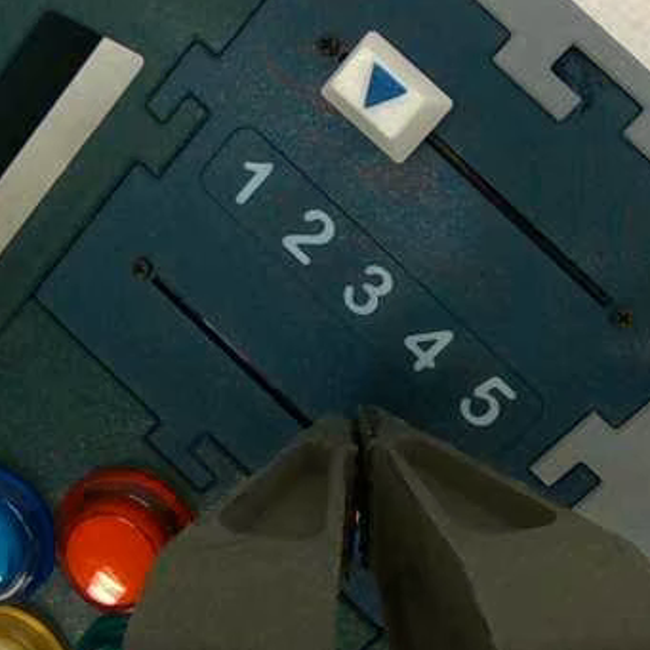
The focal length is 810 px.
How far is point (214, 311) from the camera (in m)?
0.158
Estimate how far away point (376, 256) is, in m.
0.149
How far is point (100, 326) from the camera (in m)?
0.164
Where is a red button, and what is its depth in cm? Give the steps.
Pixel: (124, 515)
Endpoints: (74, 588), (151, 475)
Size in pixels = √((151 − 74)² + (588 − 475)²) = 137 px
True size ≈ 2.8 cm
Distance from the camera = focal length × true size / size in pixels = 810 × 2.8 / 137 = 16.6 cm
